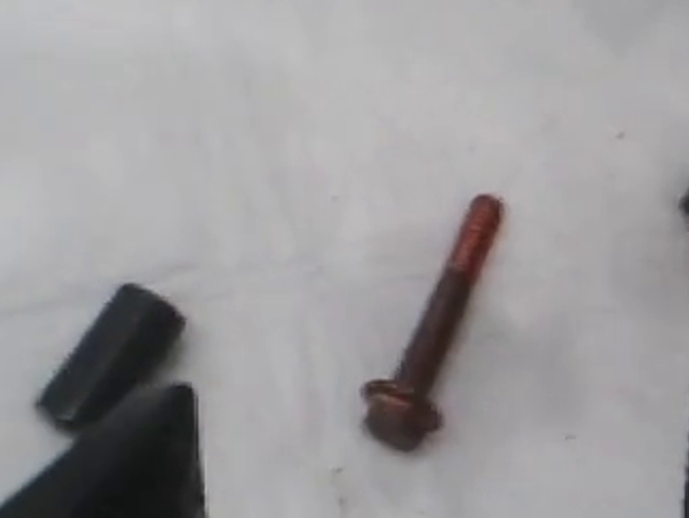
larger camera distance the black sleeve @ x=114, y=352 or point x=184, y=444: the black sleeve @ x=114, y=352
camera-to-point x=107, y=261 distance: 26.0 centimeters
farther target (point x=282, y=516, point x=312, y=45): point x=312, y=45
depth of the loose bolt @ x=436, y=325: 26.5 centimeters
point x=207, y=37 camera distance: 28.7 centimeters
